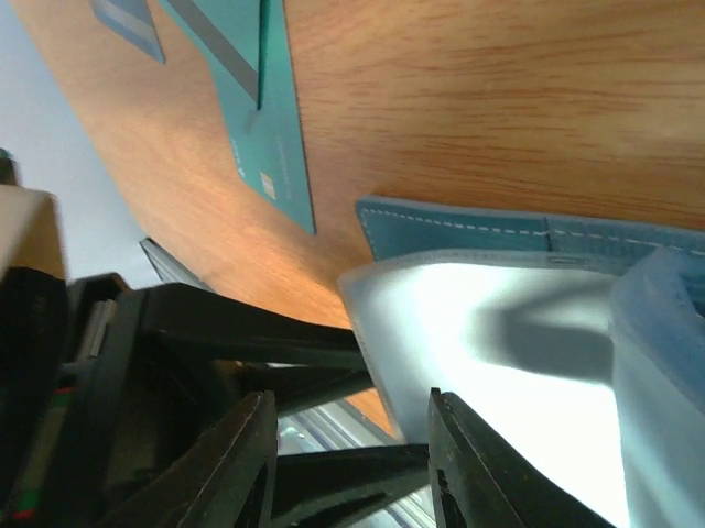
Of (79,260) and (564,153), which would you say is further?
(79,260)

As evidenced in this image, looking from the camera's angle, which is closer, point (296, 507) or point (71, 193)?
point (296, 507)

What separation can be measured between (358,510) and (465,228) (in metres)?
0.082

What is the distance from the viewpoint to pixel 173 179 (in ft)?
0.975

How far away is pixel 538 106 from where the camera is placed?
7.0 centimetres

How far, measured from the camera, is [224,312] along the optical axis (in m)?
0.129

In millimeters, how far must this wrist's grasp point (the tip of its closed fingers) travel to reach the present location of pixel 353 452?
20

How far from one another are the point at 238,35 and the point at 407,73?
0.068 meters

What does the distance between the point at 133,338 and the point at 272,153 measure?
0.077 m

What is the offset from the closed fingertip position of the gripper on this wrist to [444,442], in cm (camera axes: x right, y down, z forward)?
(1.7, -0.1, -1.6)

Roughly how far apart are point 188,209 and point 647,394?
11.72 inches

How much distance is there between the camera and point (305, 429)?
1.191 ft

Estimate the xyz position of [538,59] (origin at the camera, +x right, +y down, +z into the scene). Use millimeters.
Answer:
(29, -31, 66)

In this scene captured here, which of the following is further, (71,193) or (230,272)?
(71,193)

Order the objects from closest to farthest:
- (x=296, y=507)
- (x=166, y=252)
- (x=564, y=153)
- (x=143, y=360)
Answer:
(x=564, y=153)
(x=296, y=507)
(x=143, y=360)
(x=166, y=252)

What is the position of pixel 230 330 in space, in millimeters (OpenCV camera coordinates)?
(-34, 20, 126)

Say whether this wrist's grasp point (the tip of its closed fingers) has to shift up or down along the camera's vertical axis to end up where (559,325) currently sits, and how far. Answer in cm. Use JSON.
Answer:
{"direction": "up", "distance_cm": 2.1}

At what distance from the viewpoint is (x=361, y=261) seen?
14.6 cm

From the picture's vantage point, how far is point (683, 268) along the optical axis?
0.208 feet

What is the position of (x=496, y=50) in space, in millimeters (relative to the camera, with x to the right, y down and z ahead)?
(24, -35, 71)

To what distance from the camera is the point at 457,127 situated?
8.5 centimetres

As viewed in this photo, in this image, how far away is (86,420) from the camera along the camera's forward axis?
0.102 metres

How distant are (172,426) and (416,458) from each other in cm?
7.4

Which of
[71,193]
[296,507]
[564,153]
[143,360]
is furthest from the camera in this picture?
[71,193]

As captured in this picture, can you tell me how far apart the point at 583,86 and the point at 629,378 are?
0.146 feet

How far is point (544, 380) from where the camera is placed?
0.095 meters

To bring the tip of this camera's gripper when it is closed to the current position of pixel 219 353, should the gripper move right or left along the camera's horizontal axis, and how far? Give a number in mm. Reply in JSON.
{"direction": "left", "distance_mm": 39}
